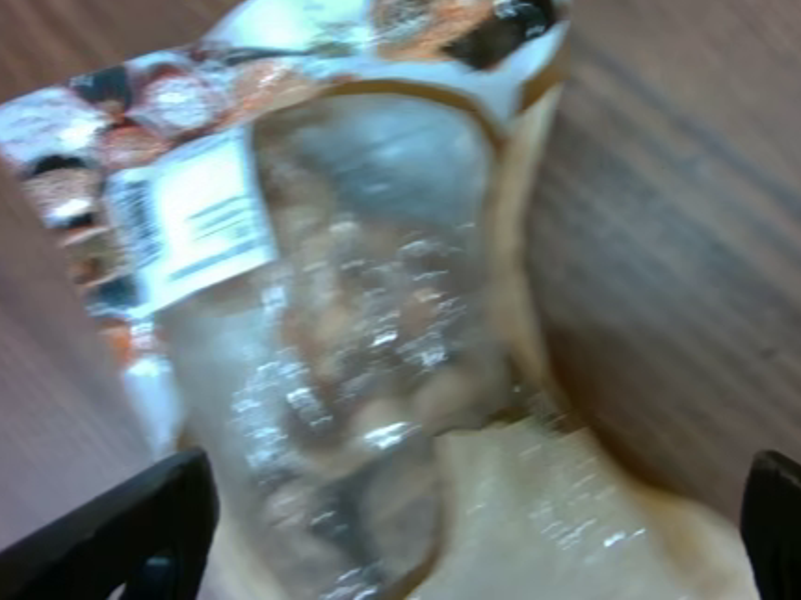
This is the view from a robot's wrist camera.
Would a person facing the camera need to reach to their right to get the packet at 277,173?
Yes.
Pushing it toward the image centre, which direction does the packet at 277,173 go: right or left?
Right.
